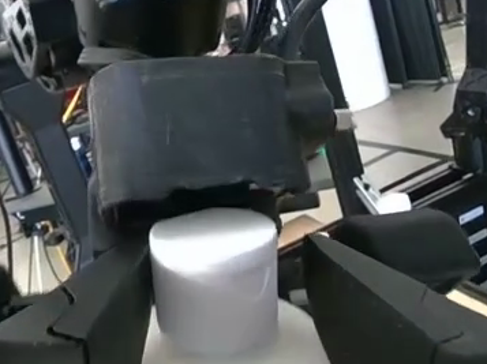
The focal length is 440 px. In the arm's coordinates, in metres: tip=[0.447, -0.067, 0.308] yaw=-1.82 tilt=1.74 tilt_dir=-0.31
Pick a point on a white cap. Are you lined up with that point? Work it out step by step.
White cap: pixel (210, 244)
Going straight down, the gripper lands at: (230, 250)
Gap right in the picture ≈ -0.003 m
Gap up in the picture ≈ -0.015 m
Picture right, in the arm's axes = (cos(yaw), sin(yaw)) = (cos(-1.82), sin(-1.82)) = (-0.247, -0.969)
Picture up, in the arm's axes = (-sin(yaw), cos(yaw)) = (0.969, -0.247)
Move = gap right × picture right + gap up × picture up = -0.003 × (-0.247, -0.969) + (-0.015) × (0.969, -0.247) = (-0.014, 0.007) m
Goal = tip + move = (0.447, -0.067) + (-0.014, 0.007) = (0.433, -0.060) m
Distance to move = √((-0.014)² + 0.007²) = 0.016 m
Lined up (within 0.02 m)? 0.016 < 0.02, so yes
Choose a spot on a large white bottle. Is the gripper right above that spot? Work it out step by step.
Large white bottle: pixel (235, 360)
Going straight down, the gripper lands at: (230, 250)
Gap right in the picture ≈ -0.007 m
Gap up in the picture ≈ -0.017 m
Picture right, in the arm's axes = (cos(yaw), sin(yaw)) = (cos(-1.82), sin(-1.82)) = (-0.247, -0.969)
Picture up, in the arm's axes = (-sin(yaw), cos(yaw)) = (0.969, -0.247)
Move = gap right × picture right + gap up × picture up = -0.007 × (-0.247, -0.969) + (-0.017) × (0.969, -0.247) = (-0.015, 0.011) m
Goal = tip + move = (0.447, -0.067) + (-0.015, 0.011) = (0.432, -0.056) m
Distance to move = √((-0.015)² + 0.011²) = 0.019 m
Lined up (within 0.02 m)? 0.019 < 0.02, so yes
